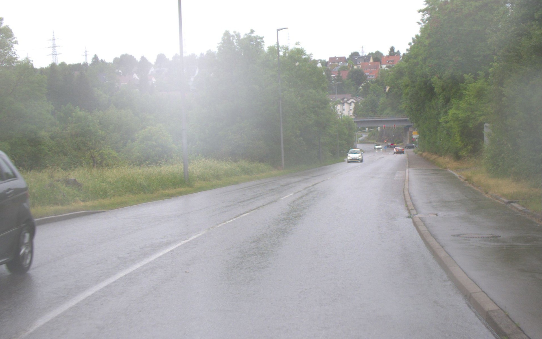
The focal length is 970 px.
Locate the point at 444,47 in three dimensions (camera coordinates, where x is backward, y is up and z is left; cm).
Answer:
(-5955, 728, -1081)

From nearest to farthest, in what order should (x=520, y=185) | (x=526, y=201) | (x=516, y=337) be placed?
1. (x=516, y=337)
2. (x=526, y=201)
3. (x=520, y=185)

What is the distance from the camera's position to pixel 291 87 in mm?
70178

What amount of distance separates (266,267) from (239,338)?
4.64 meters

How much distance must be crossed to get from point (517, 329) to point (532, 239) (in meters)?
7.37

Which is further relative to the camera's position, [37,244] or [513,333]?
[37,244]

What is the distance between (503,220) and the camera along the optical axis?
61.1 feet

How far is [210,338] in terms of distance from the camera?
7.91 m

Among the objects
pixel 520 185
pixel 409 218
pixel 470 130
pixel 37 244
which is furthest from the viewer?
pixel 470 130

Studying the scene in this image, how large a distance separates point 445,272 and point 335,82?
6799 cm

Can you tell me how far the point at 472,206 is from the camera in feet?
73.9

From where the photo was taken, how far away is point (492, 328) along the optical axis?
8.24 metres

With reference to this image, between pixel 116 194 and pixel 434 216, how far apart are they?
11.6 m

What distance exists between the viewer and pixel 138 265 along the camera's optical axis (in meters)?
12.7

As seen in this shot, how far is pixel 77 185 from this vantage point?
26889mm

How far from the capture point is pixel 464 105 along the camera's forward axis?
54.7m

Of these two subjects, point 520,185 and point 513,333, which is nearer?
point 513,333

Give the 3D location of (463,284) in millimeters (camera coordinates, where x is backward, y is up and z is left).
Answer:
(-10454, -1271, -2098)

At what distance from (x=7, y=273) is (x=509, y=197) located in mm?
16820

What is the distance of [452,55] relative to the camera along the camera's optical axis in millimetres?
58343

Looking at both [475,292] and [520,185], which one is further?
[520,185]

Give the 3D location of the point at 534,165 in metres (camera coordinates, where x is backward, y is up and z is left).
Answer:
(-26.25, 0.00, -7.19)

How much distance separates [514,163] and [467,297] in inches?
963
